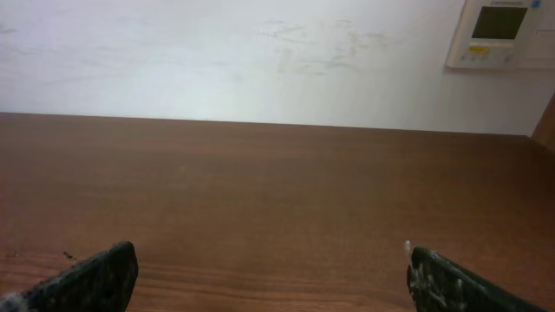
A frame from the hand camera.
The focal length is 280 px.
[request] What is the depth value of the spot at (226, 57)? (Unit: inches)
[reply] 22.3 in
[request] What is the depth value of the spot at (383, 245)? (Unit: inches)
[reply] 12.9 in
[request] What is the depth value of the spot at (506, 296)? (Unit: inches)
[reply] 2.4 in
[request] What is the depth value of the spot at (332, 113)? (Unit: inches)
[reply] 24.3 in
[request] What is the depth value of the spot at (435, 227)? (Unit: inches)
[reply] 14.1 in
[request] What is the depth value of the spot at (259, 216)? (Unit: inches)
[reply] 14.3 in
